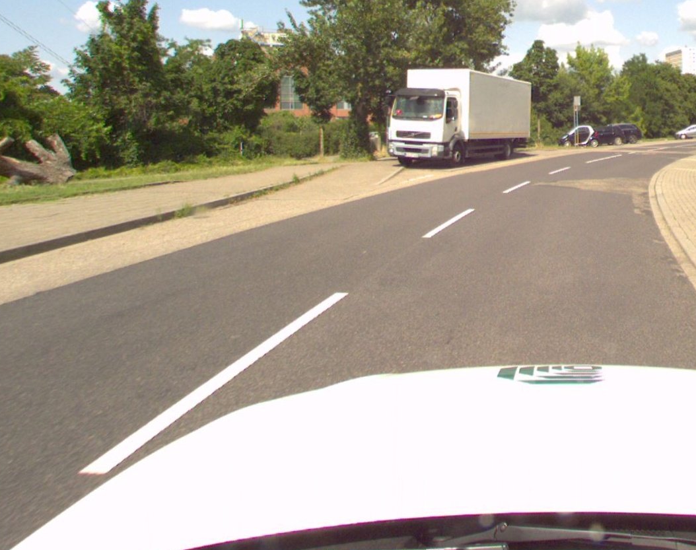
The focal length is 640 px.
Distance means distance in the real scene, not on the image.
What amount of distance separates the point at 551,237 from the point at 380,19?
18.8 meters

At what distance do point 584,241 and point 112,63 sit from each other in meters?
30.7

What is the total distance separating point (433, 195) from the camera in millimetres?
14486

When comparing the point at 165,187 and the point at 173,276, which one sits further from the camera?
the point at 165,187

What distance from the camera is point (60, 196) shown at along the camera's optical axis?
14.6 m

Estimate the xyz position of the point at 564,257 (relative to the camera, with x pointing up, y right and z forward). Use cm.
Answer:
(12, 251, 733)

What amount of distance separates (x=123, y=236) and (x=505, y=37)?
23.1 m

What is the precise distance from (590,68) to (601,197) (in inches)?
2133

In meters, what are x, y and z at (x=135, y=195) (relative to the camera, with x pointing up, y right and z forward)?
(1.70, -4.10, 14.89)

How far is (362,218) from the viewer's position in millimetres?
11021

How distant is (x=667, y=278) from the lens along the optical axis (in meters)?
6.11

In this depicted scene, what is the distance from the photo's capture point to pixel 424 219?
1090 cm

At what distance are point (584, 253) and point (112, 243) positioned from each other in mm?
6238

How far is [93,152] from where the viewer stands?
3351cm

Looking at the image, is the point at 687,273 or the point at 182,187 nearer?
the point at 687,273

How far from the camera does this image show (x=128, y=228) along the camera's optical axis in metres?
10.9

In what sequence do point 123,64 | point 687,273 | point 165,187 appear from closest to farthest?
point 687,273 < point 165,187 < point 123,64

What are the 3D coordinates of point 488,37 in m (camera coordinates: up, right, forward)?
(10.31, 6.07, 27.36)

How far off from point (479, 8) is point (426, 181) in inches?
501

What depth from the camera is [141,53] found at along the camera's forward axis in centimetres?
3494

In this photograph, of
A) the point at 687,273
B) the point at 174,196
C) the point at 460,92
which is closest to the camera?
the point at 687,273

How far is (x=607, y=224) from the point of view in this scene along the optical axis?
374 inches
